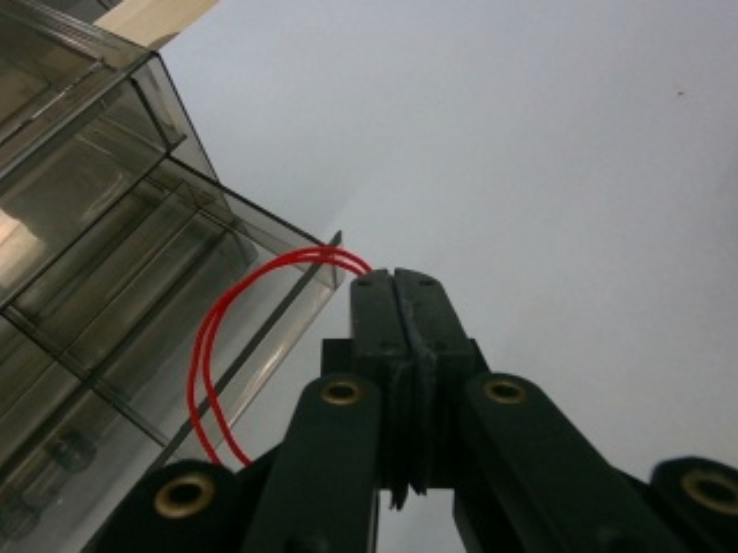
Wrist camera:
I'd like the distance from the camera to point (307, 494). Use millimetres.
=> The distance from the camera to point (307, 494) is 54 mm.
Please tell me the depth of point (28, 404) as seen from the camera. Use millimetres.
=> From the lens, point (28, 404) is about 165 mm away.
Find the depth of point (72, 521). Use millimetres.
=> The camera depth at point (72, 521) is 179 mm.
Where along the depth axis is point (374, 263), counting from the camera, in millimetres?
=> Along the camera's viewing axis, point (374, 263) is 228 mm out.
how far away is point (471, 155) from the camera in this shot
Use millimetres.
=> From where the picture was taken, point (471, 155) is about 257 mm away.
How far back from the lens is point (390, 183), in millimetres?
=> By my estimate, point (390, 183) is 251 mm from the camera.
